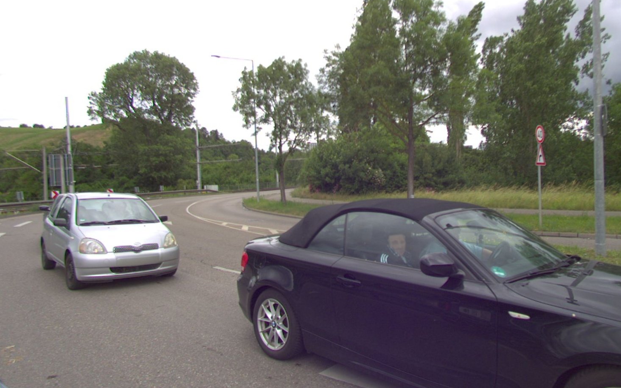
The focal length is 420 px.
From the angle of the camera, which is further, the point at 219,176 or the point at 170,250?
the point at 219,176

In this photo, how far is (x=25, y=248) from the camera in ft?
41.6

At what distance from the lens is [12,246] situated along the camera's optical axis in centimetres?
1316

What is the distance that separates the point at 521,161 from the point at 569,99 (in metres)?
7.05

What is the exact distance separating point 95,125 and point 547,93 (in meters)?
69.4

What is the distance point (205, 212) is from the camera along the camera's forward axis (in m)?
29.9

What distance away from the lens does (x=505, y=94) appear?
41.2 metres

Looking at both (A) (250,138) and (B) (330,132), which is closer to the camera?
(B) (330,132)

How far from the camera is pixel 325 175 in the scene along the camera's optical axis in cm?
3530

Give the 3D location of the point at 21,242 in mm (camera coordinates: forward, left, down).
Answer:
(14231, 9211, 1495)

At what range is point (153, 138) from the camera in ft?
249

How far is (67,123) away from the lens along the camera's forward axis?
156ft

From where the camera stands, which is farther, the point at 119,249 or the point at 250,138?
the point at 250,138

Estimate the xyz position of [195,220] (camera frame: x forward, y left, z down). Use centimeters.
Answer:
(2261, 597, 135)

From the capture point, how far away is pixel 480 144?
42.4m

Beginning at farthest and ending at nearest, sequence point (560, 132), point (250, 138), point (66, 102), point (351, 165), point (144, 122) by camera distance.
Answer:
point (144, 122)
point (66, 102)
point (560, 132)
point (351, 165)
point (250, 138)

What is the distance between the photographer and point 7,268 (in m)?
9.28

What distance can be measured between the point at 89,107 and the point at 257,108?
57.7 meters

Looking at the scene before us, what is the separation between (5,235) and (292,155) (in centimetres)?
1760

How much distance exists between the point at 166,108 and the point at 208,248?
6973 cm

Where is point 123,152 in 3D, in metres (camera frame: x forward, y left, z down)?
(79.66, 33.93, -7.43)

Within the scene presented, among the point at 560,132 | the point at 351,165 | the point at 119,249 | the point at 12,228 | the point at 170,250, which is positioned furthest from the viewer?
the point at 560,132

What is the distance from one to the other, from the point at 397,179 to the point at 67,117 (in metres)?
36.6
